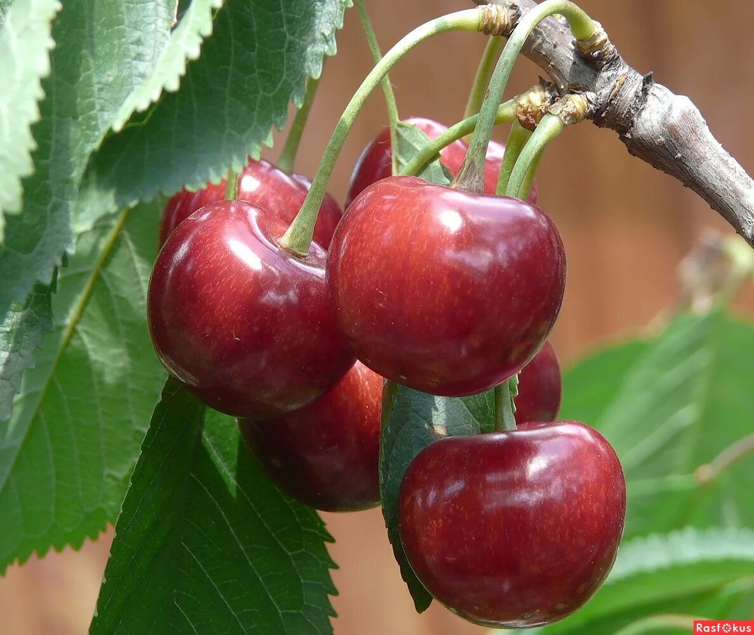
camera depth of the cherry cluster = 14cm.
estimated depth of the green stem at pixel (349,116) = 15cm.
